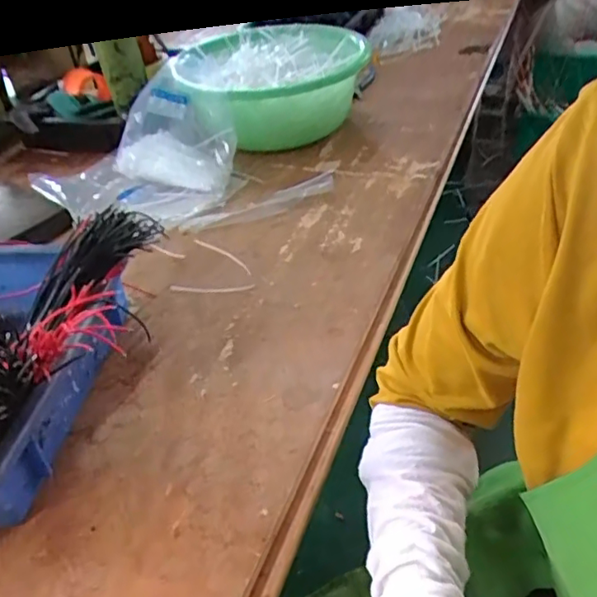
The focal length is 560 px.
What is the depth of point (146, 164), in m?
0.767
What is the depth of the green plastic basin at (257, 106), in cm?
95.8
